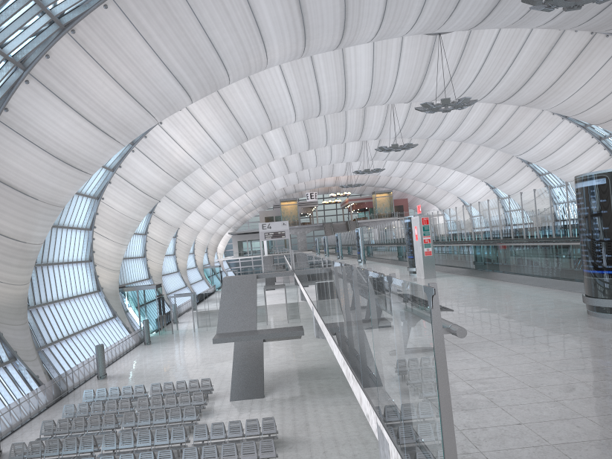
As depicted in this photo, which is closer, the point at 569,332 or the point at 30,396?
the point at 569,332

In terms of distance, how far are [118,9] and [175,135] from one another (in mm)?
20080

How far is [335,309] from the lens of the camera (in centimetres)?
787

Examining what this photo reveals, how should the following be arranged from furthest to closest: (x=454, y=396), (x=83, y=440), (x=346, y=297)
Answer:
(x=83, y=440) > (x=346, y=297) > (x=454, y=396)

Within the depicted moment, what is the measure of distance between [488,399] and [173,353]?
3944 cm

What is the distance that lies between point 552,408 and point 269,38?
27.7 meters

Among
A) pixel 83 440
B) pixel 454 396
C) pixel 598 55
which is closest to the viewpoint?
pixel 454 396

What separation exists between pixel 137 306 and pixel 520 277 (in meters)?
43.3

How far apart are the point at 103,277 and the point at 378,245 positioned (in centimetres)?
2291

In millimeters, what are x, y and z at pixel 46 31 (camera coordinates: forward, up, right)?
(24631, 7349, -9643)

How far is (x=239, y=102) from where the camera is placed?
45322mm

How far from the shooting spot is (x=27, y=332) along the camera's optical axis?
32.0 m

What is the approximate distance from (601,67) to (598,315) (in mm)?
43087

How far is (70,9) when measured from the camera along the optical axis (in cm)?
2449

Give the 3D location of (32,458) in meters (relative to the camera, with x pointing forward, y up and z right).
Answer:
(20.89, -7.26, -8.67)

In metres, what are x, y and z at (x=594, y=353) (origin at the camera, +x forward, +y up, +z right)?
(6.26, -1.18, 2.75)

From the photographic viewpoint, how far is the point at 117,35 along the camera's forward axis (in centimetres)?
2625

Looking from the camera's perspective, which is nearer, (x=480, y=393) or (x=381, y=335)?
(x=381, y=335)

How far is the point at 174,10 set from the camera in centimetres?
2642

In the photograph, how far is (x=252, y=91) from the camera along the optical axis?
44.8 metres

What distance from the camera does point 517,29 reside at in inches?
1711

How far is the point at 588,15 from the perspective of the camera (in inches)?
1318

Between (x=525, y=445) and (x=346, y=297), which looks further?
(x=346, y=297)
